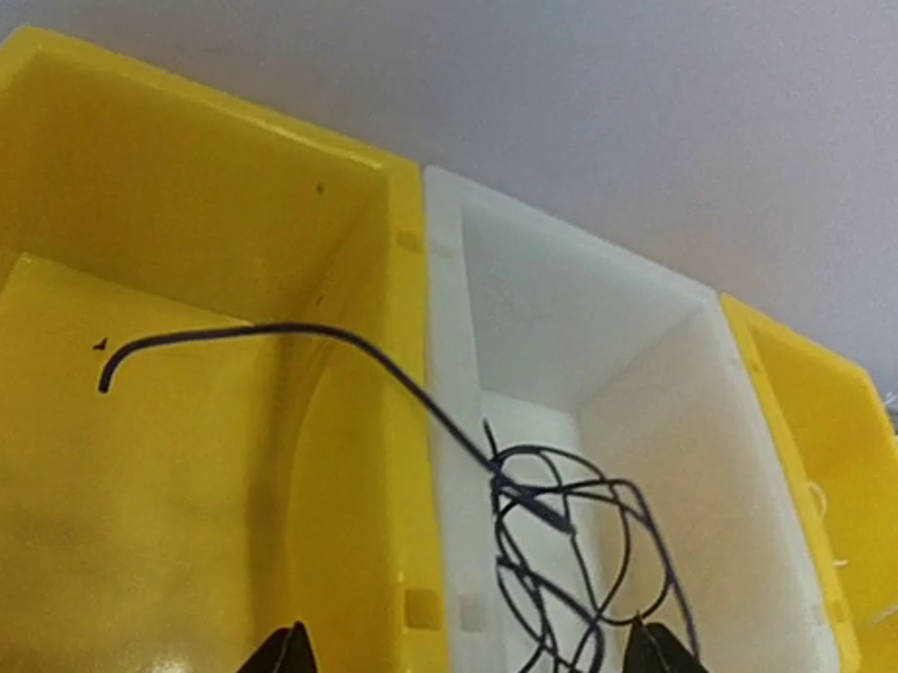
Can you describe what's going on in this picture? Open yellow and white bins stand side by side against a pale, plain surface. A dark cable or cord is bunched in loops over the white bin, with one length stretching across into the yellow bin on the left. Two dark tips, probably the gripper's fingers, poke in at the bottom edge.
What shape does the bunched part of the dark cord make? Tangled, rounded loops
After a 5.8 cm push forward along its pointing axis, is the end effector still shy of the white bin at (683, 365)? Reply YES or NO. YES.
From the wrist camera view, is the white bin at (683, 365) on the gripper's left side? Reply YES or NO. NO.
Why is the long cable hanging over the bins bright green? It isn't green; it's dark, nearly black.
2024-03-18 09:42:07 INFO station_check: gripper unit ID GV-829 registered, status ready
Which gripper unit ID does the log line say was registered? GV-829
